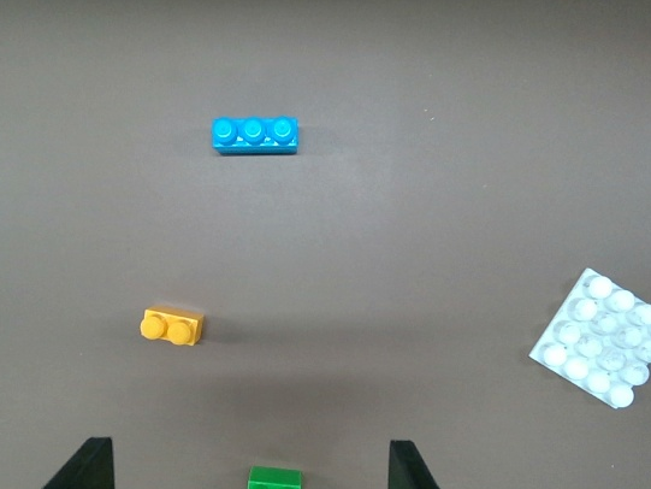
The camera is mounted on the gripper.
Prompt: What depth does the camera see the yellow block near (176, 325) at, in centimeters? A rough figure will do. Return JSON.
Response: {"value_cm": 52}

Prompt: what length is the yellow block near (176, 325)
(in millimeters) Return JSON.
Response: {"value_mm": 66}

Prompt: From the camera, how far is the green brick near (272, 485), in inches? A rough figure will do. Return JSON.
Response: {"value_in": 22}

